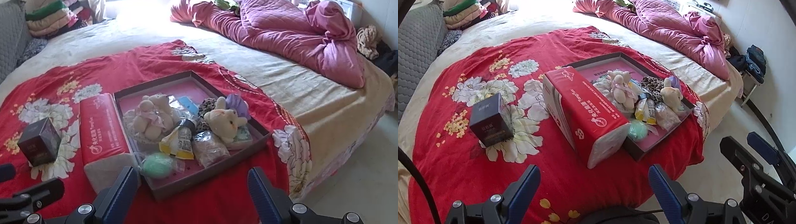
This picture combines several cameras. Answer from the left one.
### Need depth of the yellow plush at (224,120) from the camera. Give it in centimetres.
31.4 centimetres.

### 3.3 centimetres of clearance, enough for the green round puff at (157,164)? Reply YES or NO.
NO.

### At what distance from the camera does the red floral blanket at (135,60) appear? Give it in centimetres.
69.8 centimetres.

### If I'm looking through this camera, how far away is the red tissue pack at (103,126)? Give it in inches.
11.2 inches.

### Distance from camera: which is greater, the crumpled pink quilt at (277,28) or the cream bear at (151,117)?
The crumpled pink quilt.

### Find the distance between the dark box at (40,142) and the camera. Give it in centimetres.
30.7 centimetres.

